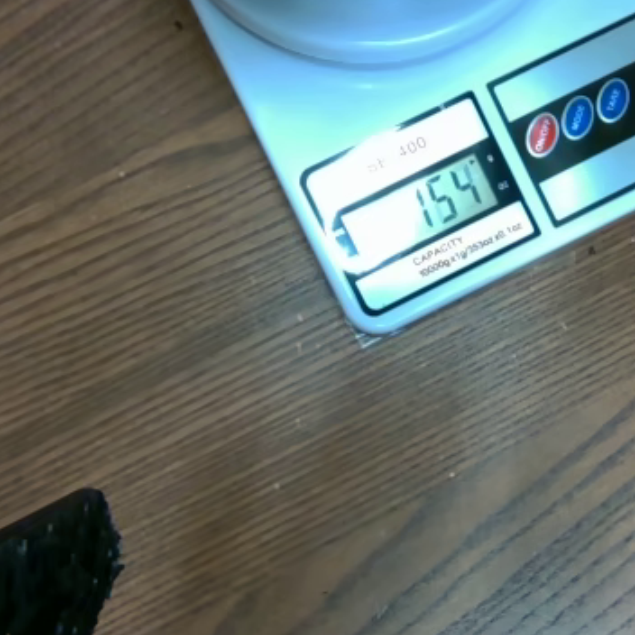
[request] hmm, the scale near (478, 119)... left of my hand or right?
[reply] right
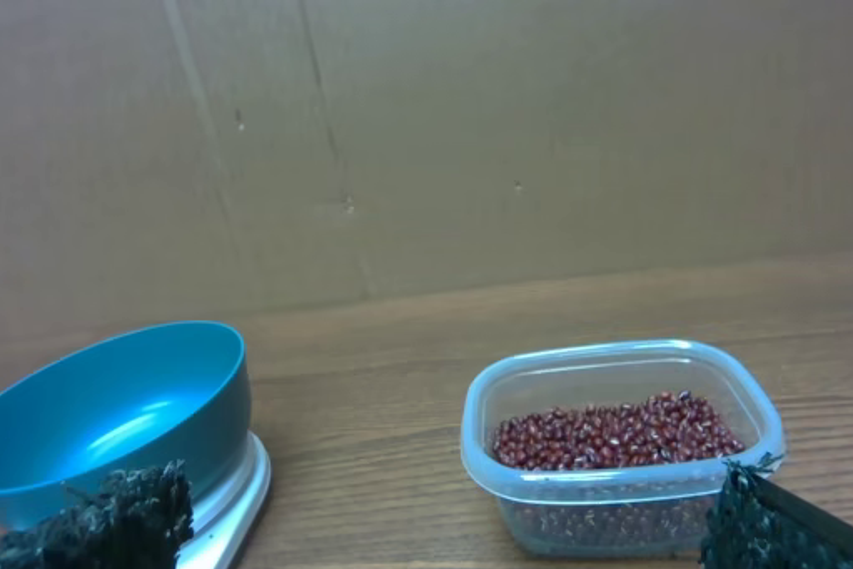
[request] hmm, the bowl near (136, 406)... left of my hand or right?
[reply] left
